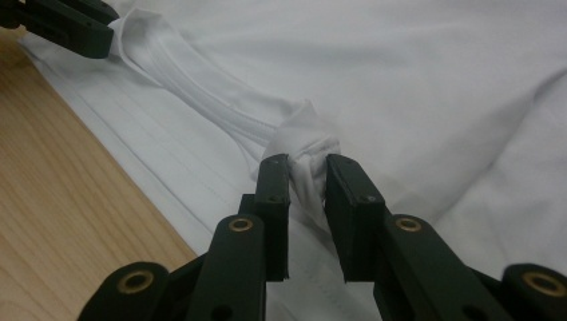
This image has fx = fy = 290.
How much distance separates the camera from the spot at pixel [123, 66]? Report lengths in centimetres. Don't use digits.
nineteen centimetres
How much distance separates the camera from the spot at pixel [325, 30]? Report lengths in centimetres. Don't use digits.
eighteen centimetres
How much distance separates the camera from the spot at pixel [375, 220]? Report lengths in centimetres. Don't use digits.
seven centimetres
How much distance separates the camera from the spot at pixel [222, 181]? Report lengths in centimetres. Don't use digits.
fourteen centimetres
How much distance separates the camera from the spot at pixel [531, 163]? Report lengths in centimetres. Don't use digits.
twelve centimetres
